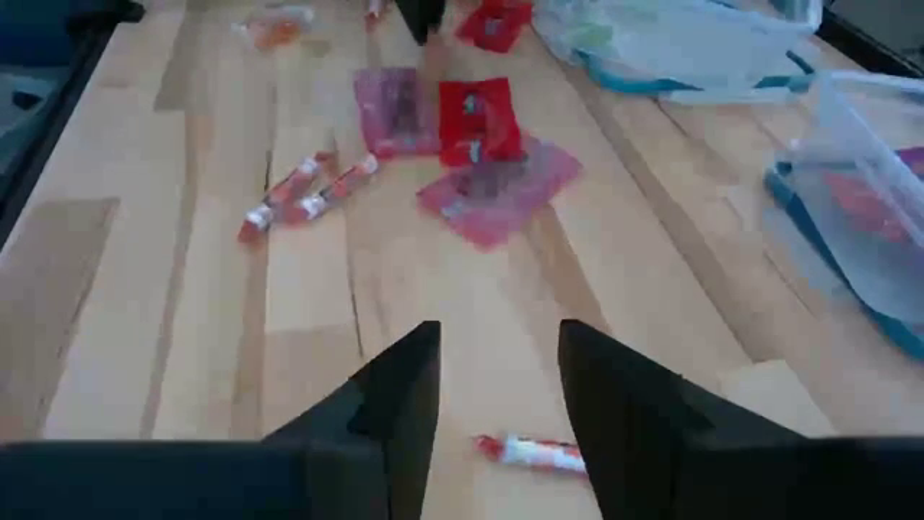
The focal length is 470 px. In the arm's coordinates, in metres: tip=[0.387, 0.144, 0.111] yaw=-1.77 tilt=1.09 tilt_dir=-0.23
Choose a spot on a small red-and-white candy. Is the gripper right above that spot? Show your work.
Small red-and-white candy: at (527, 454)
Going straight down, the gripper lands at: (471, 492)
Offset right in the image ≈ 0.025 m
Offset up in the image ≈ 0.014 m
Image right, in the arm's axes = (cos(yaw), sin(yaw)) = (cos(-1.77), sin(-1.77)) = (-0.198, -0.980)
Image up, in the arm's axes = (-sin(yaw), cos(yaw)) = (0.980, -0.198)
Move = offset right × image right + offset up × image up = 0.025 × (-0.198, -0.980) + 0.014 × (0.980, -0.198) = (0.009, -0.027) m
Goal = tip + move = (0.387, 0.144) + (0.009, -0.027) = (0.396, 0.117) m
Length of the move = √(0.009² + (-0.027)²) = 0.028 m
Lined up (within 0.02 m)? 0.028 ≥ 0.02, so no
